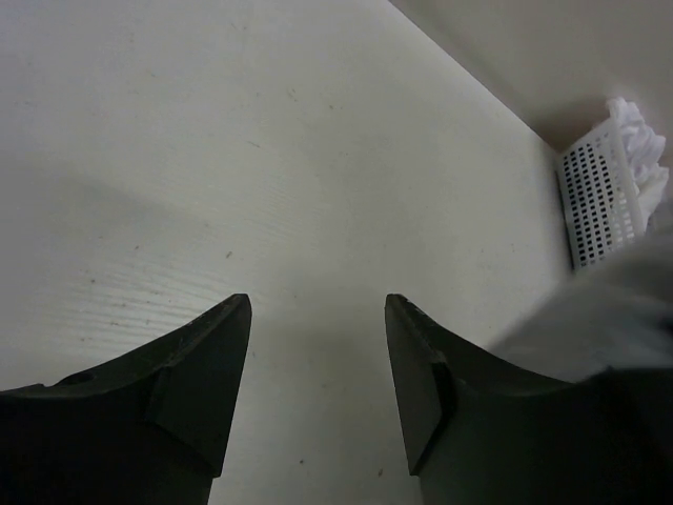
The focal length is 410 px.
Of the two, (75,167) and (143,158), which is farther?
(143,158)

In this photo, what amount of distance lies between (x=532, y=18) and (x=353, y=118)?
0.324 metres

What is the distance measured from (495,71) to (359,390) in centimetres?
51.9

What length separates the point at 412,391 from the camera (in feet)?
0.338

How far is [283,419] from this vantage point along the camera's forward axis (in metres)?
0.253

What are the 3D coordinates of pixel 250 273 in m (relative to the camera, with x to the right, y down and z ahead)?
(-0.050, 0.009, 0.264)

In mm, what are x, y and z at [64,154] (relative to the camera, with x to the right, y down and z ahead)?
(-137, -54, 211)

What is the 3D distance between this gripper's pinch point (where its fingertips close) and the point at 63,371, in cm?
13.0

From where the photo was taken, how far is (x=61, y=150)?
210 mm

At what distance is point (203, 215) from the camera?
0.253 meters

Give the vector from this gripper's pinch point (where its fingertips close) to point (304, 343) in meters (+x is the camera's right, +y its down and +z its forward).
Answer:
(-0.012, 0.041, 0.127)

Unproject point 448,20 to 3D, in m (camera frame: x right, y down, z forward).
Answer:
(0.154, -0.305, 0.521)

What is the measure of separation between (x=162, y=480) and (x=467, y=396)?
5.8 cm

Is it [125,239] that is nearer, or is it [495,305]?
[125,239]

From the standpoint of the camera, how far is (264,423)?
24.5cm

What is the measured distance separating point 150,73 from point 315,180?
0.436 ft

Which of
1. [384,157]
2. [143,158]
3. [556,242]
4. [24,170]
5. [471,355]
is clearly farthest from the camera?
[556,242]

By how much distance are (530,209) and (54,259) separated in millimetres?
567

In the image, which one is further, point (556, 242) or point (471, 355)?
point (556, 242)

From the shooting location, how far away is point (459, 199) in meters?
0.454

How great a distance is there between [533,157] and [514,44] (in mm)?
170

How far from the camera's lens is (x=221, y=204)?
0.262m

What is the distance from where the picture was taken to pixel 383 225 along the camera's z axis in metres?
0.359

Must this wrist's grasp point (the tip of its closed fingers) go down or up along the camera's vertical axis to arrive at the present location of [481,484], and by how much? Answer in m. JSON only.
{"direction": "down", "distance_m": 0.019}

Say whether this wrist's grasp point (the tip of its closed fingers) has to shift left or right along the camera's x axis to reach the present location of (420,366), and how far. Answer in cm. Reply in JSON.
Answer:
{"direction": "right", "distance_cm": 2.6}

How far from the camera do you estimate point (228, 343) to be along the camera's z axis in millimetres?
121

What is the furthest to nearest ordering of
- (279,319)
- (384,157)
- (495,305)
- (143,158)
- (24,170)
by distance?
(495,305), (384,157), (279,319), (143,158), (24,170)
